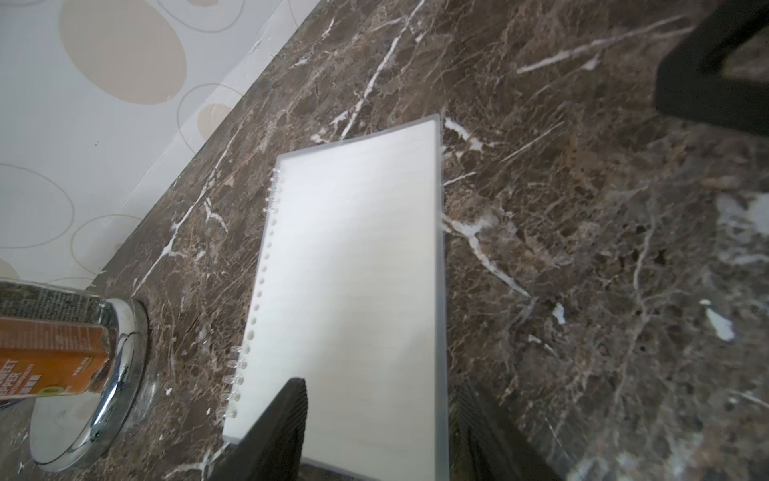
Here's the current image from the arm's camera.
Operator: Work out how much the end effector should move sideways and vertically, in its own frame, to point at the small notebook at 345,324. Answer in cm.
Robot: Left by 2.4 cm, then down by 3.9 cm
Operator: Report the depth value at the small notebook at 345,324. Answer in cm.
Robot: About 17.8 cm
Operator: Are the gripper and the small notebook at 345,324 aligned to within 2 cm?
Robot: No
